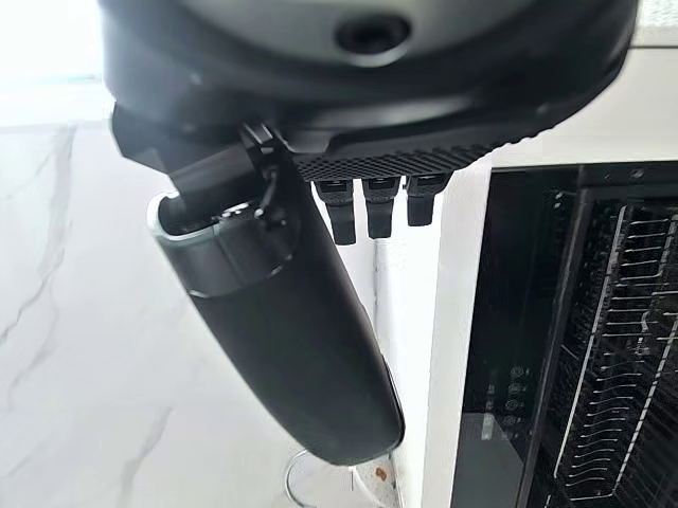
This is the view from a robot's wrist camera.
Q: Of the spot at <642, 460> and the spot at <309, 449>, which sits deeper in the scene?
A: The spot at <642, 460>
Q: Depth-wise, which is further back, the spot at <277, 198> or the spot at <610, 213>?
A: The spot at <610, 213>
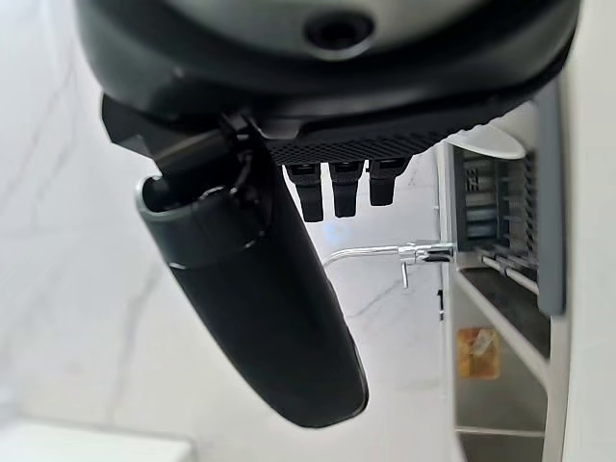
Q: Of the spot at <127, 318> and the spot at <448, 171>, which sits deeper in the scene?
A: The spot at <127, 318>
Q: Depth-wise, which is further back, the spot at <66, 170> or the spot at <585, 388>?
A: The spot at <66, 170>
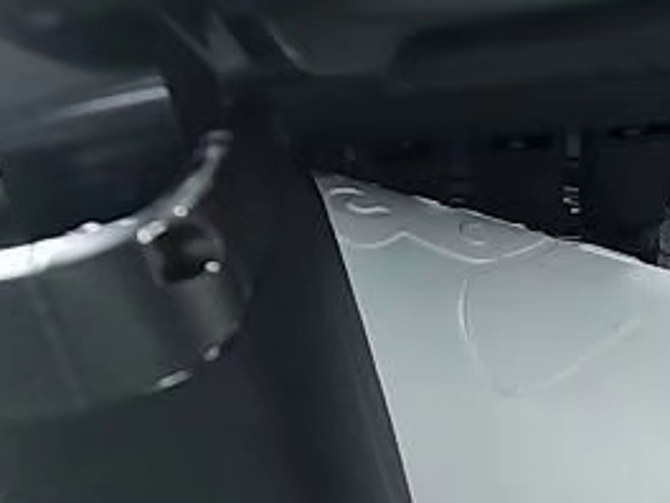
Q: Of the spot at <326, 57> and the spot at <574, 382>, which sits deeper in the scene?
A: The spot at <574, 382>
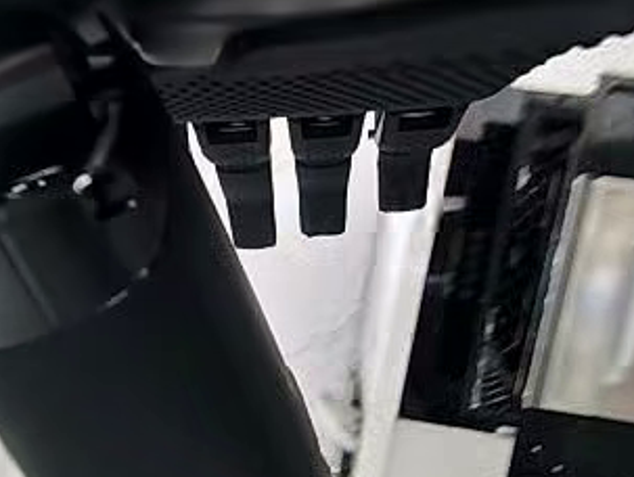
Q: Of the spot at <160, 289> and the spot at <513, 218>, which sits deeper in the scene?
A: The spot at <513, 218>
